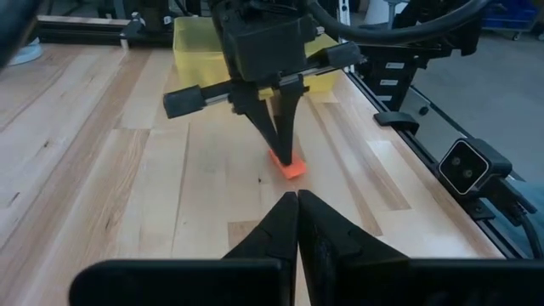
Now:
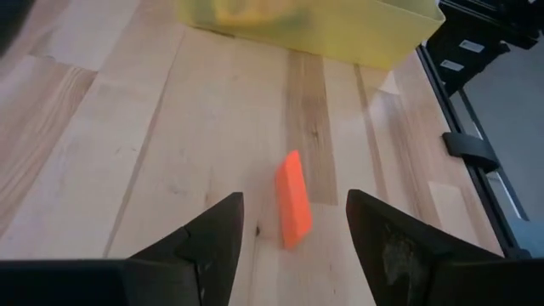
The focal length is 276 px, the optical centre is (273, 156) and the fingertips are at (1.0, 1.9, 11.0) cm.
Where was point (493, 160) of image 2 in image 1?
[410, 121]
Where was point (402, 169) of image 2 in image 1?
[347, 138]
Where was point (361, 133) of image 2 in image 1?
[316, 126]
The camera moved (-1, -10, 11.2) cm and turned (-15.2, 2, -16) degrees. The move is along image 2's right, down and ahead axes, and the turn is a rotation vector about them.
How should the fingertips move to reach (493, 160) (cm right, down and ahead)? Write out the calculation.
Match in image 1: (410, 121)
Lens distortion: small
Corrected for the turn = (410, 121) rotated by (15.2, -2, 16) degrees = (420, 85)
Parallax in y = 85 − 160 = -75 px
Pixels from centre = 85 − 156 = -71 px
Depth = (focal length × move down − pixels from centre × move ahead) / parallax = (276 × (-10) − (-71) × 11.2) / (-75) = (-2760 − (-795.2)) / (-75) = -1964.8 / (-75) = 26.2 cm
Right of the camera ≈ 21.1 cm
Down from the camera ≈ 0.4 cm
From the fingertips = (right, down, depth) − fingertips = (21.1, 0.4, 26.2) − (1.0, 1.9, 11.0) = (20.1, -1.5, 15.2) cm
Would the fingertips close on that exact spot? no
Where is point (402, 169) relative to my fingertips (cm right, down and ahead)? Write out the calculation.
Match in image 1: (347, 138)
Lens distortion: small
Corrected for the turn = (347, 138) rotated by (15.2, -2, 16) degrees = (352, 84)
Parallax in y = 84 − 169 = -85 px
Pixels from centre = 84 − 156 = -72 px
Depth = (focal length × move down − pixels from centre × move ahead) / parallax = (276 × (-10) − (-72) × 11.2) / (-85) = (-2760 − (-806.4)) / (-85) = -1953.6 / (-85) = 23.0 cm
Right of the camera = (x − centre x) × depth / focal length = (402 − 273) × 23.0 / 276 = 10.8 cm
Down from the camera = (y − centre y) × depth / focal length = (169 − 156) × 23.0 / 276 = 1.1 cm
From the fingertips = (right, down, depth) − fingertips = (10.8, 1.1, 23.0) − (1.0, 1.9, 11.0) = (9.8, -0.8, 12.0) cm
Would the fingertips close on that exact spot? no
